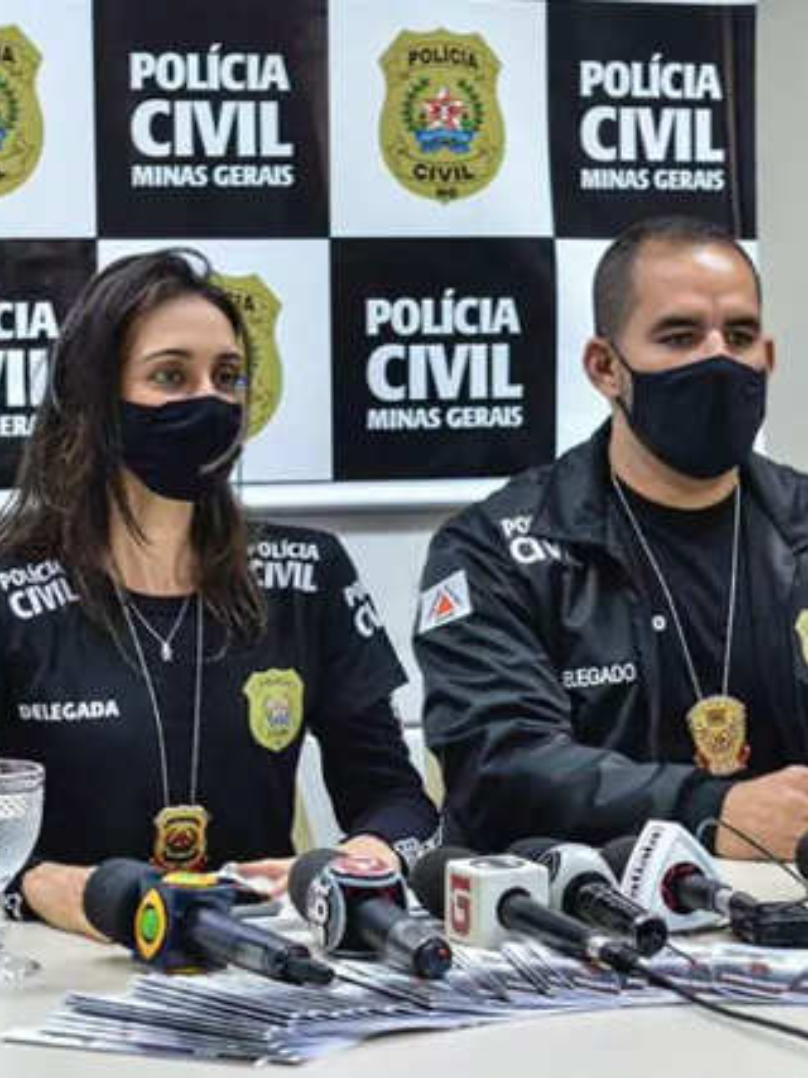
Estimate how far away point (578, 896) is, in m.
1.921
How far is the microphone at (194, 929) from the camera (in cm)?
186.8
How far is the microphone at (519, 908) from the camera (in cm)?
190.4
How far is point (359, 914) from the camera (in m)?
1.876
